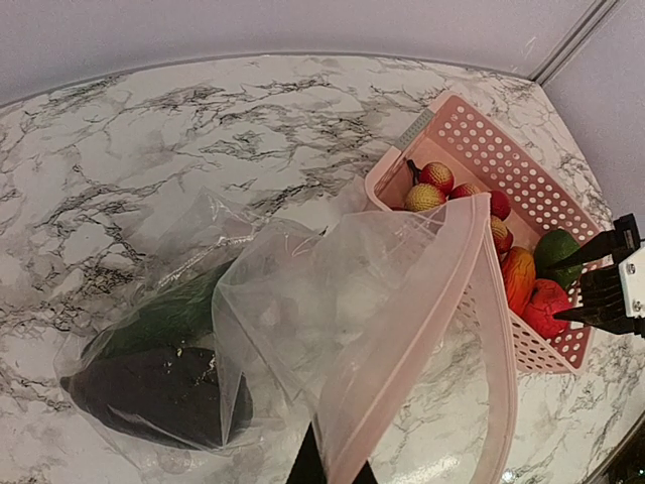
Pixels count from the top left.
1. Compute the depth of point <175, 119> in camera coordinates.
The camera is 0.352 m from point <175, 119>.
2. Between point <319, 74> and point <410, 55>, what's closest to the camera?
Point <319, 74>, by the look of it.
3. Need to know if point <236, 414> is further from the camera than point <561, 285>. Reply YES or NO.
NO.
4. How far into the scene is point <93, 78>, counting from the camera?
Around 0.350 m.
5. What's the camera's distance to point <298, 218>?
Somewhere near 0.342 m.
